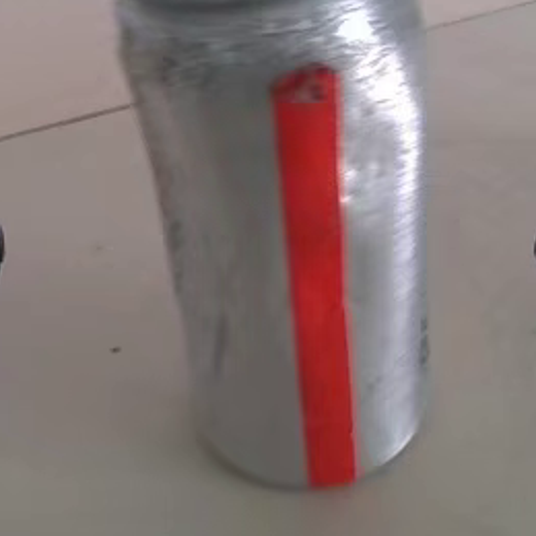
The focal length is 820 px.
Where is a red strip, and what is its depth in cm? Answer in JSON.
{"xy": [314, 269], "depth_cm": 14.3}
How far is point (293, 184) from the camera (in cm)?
13.3
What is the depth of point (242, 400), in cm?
16.5
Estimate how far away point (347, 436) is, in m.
0.16
